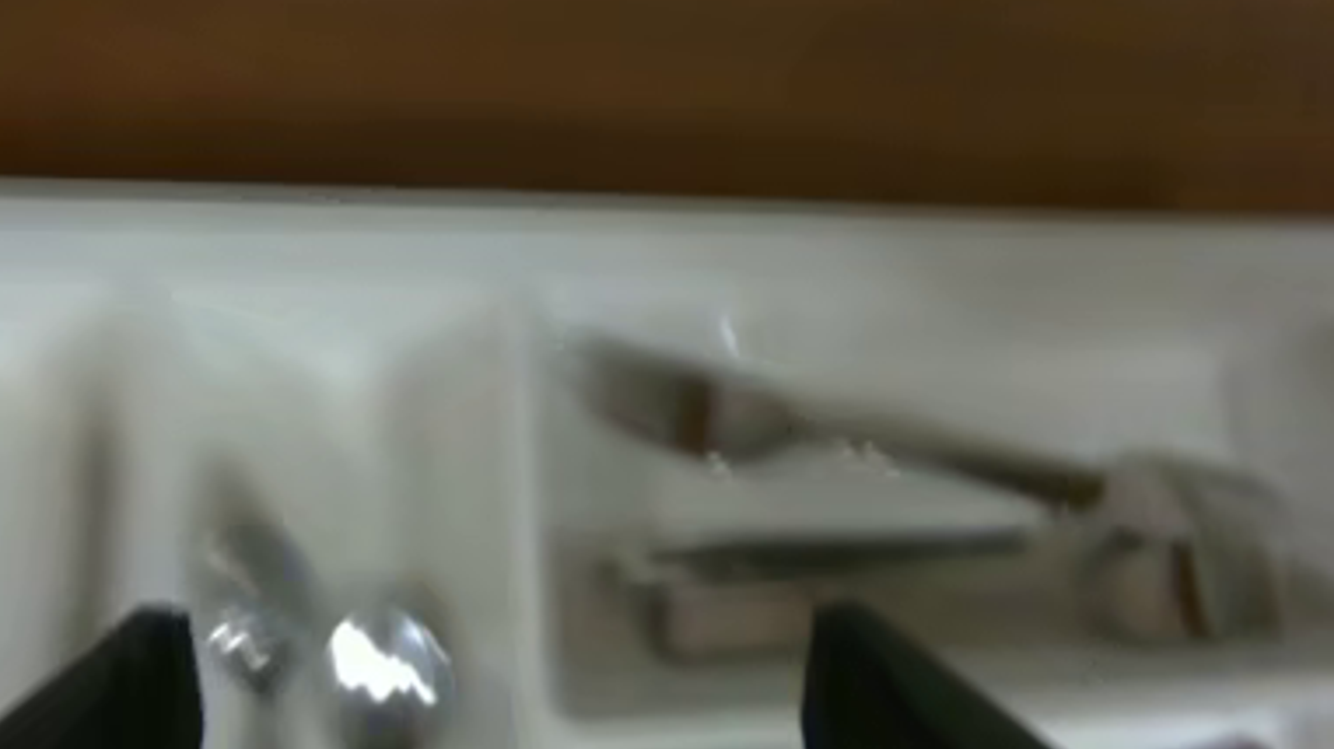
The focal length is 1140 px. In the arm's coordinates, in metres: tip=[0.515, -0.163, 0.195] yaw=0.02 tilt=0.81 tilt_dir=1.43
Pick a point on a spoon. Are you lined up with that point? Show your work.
Spoon: at (386, 656)
Spot straight below the gripper: (375, 661)
Offset right in the image ~ 0.002 m
Offset up in the image ~ 0.001 m
Image right, in the arm's axes = (cos(yaw), sin(yaw)) = (cos(0.02), sin(0.02)) = (1.000, 0.020)
Image up, in the arm's axes = (-sin(yaw), cos(yaw)) = (-0.020, 1.000)
Move = offset right * image right + offset up * image up = 0.002 * (1.000, 0.020) + 0.001 * (-0.020, 1.000) = (0.002, 0.001) m
New position = tip + move = (0.515, -0.163) + (0.002, 0.001) = (0.517, -0.162) m
Length of the move = sqrt(0.002**2 + 0.001**2) = 0.002 m
Lined up (within 0.02 m)? 0.002 < 0.02, so yes
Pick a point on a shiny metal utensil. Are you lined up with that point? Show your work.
Shiny metal utensil: at (253, 579)
Spot straight below the gripper: (375, 661)
Offset right in the image ~ -0.031 m
Offset up in the image ~ 0.018 m
Image right, in the arm's axes = (cos(yaw), sin(yaw)) = (cos(0.02), sin(0.02)) = (1.000, 0.020)
Image up, in the arm's axes = (-sin(yaw), cos(yaw)) = (-0.020, 1.000)
Move = offset right * image right + offset up * image up = -0.031 * (1.000, 0.020) + 0.018 * (-0.020, 1.000) = (-0.031, 0.017) m
New position = tip + move = (0.515, -0.163) + (-0.031, 0.017) = (0.484, -0.146) m
Length of the move = sqrt((-0.031)**2 + 0.017**2) = 0.035 m
Lined up (within 0.02 m)? 0.035 >= 0.02, so no
